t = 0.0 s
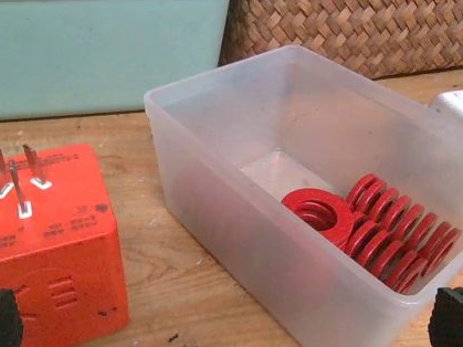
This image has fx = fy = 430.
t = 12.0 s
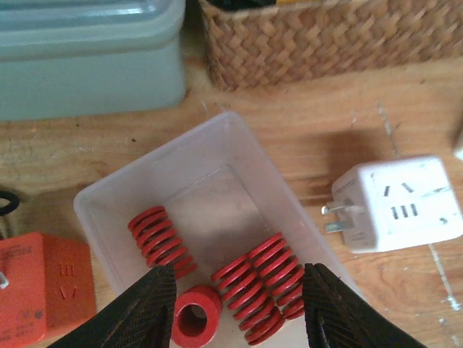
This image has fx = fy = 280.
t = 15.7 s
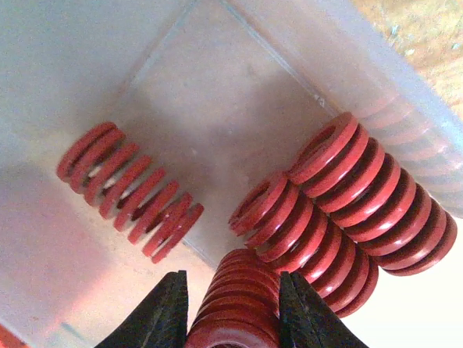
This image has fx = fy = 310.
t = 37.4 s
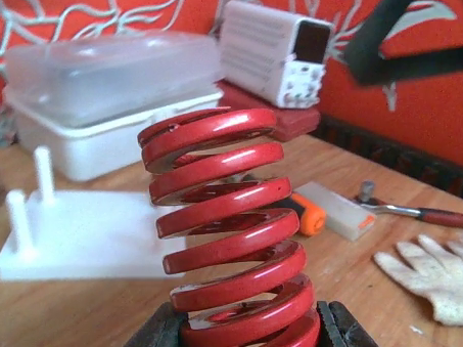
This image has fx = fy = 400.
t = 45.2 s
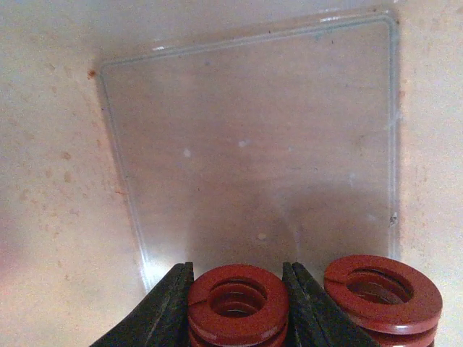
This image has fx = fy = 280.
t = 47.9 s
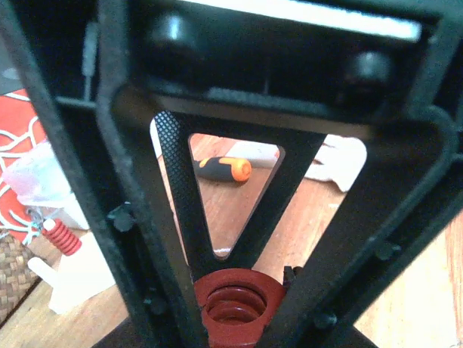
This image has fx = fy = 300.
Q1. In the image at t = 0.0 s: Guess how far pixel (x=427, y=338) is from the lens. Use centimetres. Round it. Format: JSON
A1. {"value_cm": 19}

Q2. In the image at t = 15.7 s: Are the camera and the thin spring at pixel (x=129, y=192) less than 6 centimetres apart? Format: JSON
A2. {"value": false}

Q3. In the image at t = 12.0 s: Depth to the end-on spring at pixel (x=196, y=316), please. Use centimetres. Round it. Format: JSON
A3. {"value_cm": 17}

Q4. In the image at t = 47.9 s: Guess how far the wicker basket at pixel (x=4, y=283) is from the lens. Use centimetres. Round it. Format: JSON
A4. {"value_cm": 39}

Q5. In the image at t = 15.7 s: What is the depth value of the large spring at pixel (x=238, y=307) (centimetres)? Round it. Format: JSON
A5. {"value_cm": 8}

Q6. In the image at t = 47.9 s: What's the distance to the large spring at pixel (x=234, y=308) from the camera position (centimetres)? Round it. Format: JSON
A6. {"value_cm": 9}

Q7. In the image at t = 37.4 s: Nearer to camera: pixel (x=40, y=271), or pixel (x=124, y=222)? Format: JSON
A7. {"value": "pixel (x=40, y=271)"}

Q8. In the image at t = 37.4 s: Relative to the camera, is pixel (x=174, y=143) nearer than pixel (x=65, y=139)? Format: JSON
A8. {"value": true}

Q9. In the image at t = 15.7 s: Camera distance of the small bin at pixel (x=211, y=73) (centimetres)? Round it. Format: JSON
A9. {"value_cm": 12}

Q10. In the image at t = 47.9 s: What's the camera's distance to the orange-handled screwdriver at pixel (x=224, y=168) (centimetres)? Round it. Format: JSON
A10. {"value_cm": 44}

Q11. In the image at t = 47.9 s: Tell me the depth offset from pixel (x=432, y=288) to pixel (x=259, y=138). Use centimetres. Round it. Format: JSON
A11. {"value_cm": -13}

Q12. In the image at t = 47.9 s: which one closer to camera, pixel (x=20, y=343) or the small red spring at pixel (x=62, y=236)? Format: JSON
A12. {"value": "pixel (x=20, y=343)"}

